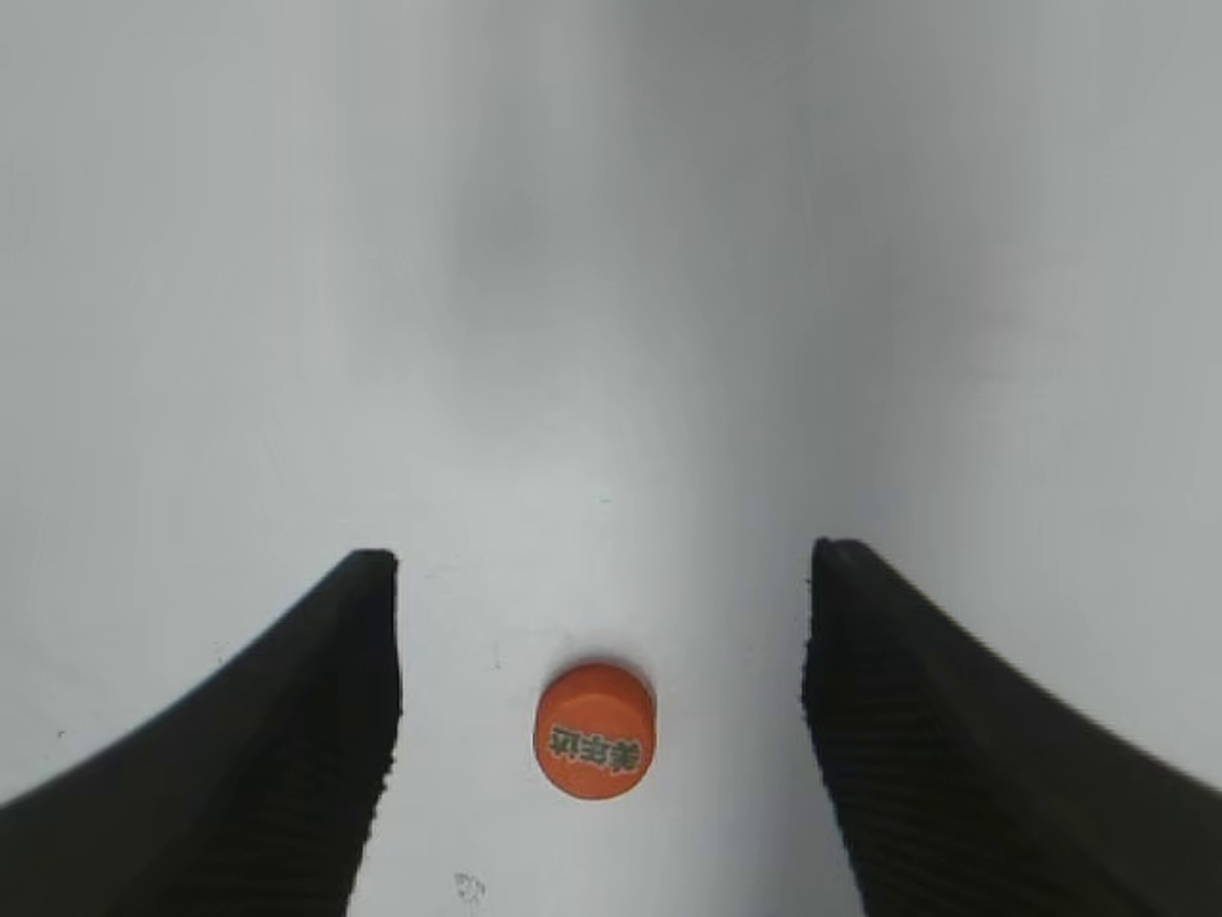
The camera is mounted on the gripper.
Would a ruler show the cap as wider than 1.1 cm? Yes.
